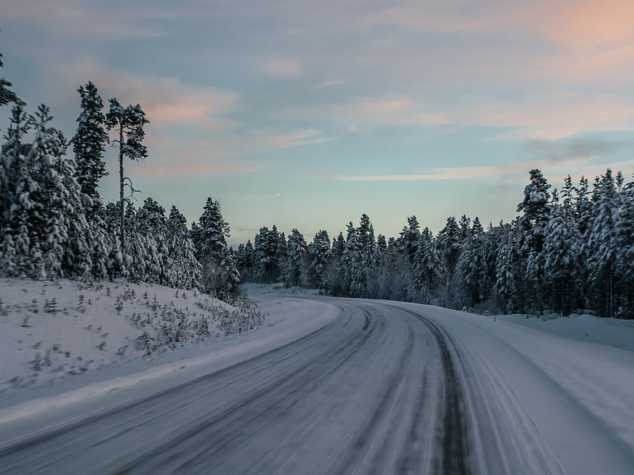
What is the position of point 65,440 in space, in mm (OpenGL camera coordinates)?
(-2728, -2203, -4017)

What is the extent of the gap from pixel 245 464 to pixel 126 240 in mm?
19211

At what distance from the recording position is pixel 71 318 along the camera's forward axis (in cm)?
1040

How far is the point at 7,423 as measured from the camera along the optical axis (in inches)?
180

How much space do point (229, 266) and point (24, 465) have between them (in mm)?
43778

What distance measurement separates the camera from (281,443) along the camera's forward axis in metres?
3.90

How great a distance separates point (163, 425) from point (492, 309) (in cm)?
6170

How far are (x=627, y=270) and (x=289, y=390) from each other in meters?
28.3

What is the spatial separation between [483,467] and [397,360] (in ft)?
15.9

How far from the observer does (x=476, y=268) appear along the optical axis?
60.7 m

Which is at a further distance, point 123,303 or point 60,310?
point 123,303

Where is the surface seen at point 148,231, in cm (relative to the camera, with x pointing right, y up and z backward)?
(-1042, 34, -2285)

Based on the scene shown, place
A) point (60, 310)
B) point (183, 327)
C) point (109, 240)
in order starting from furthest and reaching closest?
point (109, 240)
point (183, 327)
point (60, 310)

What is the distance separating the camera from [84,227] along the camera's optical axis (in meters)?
15.5

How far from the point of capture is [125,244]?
19.6 metres

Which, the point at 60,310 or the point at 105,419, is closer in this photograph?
the point at 105,419

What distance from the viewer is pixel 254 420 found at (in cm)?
460

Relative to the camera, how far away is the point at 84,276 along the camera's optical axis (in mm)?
15067

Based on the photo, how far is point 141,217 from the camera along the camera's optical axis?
25.3 meters

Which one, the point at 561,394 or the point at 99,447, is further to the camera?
the point at 561,394

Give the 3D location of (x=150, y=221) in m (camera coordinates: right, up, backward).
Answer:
(-11.95, 1.16, -26.48)

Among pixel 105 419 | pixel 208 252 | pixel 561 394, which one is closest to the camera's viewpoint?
pixel 105 419

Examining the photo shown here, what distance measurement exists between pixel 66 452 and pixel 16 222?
1290 cm
